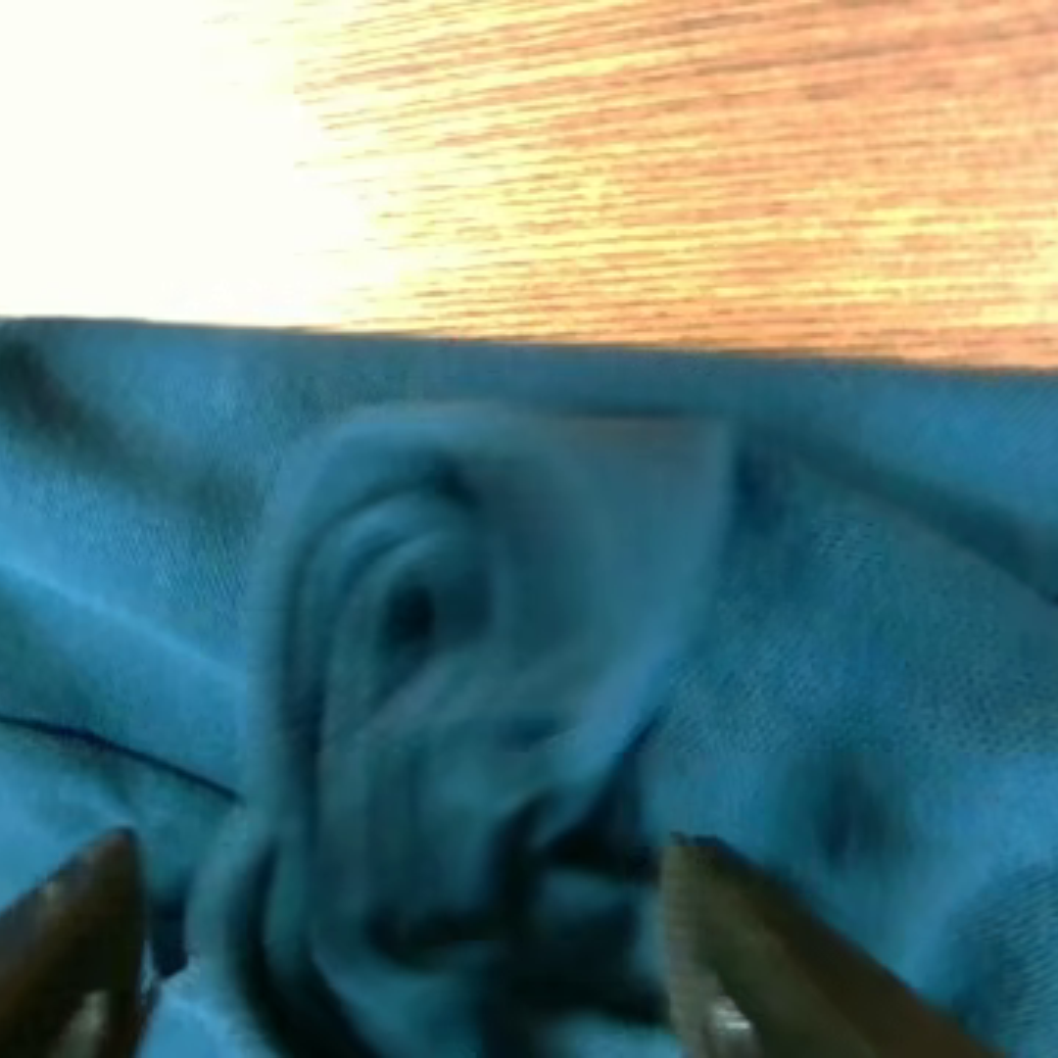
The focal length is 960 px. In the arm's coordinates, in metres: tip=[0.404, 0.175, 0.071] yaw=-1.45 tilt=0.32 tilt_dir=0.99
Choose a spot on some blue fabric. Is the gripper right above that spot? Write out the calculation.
Blue fabric: pixel (398, 615)
Going straight down, the gripper lands at: (513, 678)
Offset right in the picture ≈ -0.019 m
Offset up in the picture ≈ 0.007 m
Picture right, in the arm's axes = (cos(yaw), sin(yaw)) = (cos(-1.45), sin(-1.45)) = (0.121, -0.993)
Picture up, in the arm's axes = (-sin(yaw), cos(yaw)) = (0.993, 0.121)
Move = offset right * picture right + offset up * picture up = -0.019 * (0.121, -0.993) + 0.007 * (0.993, 0.121) = (0.005, 0.020) m
Goal = tip + move = (0.404, 0.175) + (0.005, 0.020) = (0.409, 0.195) m
Distance to move = sqrt(0.005^2 + 0.020^2) = 0.021 m
Lined up (within 0.02 m)? 0.021 >= 0.02, so no
